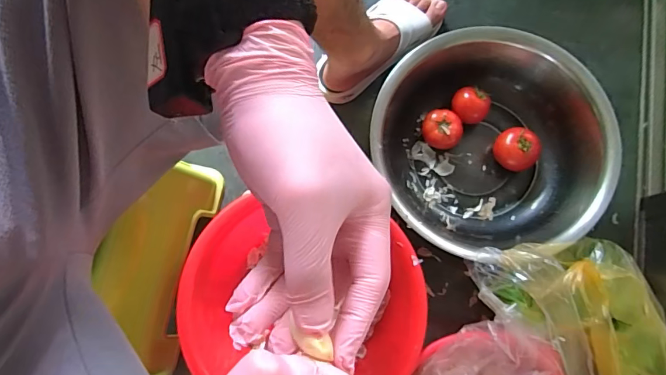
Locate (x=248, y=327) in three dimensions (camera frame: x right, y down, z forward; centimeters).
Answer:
(-4.1, 6.7, 20.4)

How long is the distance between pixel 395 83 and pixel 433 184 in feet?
0.616

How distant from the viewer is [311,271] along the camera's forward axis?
188 mm

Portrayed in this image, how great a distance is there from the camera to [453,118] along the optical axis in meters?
0.725

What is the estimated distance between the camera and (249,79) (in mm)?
204

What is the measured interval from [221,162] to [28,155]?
46.2 cm

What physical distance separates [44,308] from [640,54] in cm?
99.1

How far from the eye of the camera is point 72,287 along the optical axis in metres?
0.375

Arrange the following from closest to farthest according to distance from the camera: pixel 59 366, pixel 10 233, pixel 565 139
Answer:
1. pixel 10 233
2. pixel 59 366
3. pixel 565 139

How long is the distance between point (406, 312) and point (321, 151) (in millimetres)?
451

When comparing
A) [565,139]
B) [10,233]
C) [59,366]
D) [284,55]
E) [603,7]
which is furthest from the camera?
[603,7]

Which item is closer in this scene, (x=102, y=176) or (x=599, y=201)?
(x=102, y=176)

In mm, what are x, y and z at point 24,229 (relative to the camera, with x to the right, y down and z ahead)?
(-230, 32, 318)

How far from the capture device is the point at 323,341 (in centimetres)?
19.5

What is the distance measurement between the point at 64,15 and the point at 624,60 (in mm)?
889

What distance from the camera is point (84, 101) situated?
1.088 ft

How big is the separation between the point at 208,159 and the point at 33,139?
459mm

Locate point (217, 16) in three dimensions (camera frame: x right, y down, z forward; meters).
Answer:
(-0.056, -0.083, 0.206)

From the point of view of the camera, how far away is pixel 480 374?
1.884 feet

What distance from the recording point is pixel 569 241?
0.611 metres

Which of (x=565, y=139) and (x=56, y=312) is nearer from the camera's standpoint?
(x=56, y=312)

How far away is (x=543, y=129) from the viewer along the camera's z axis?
76.1 centimetres

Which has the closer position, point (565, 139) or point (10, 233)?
point (10, 233)
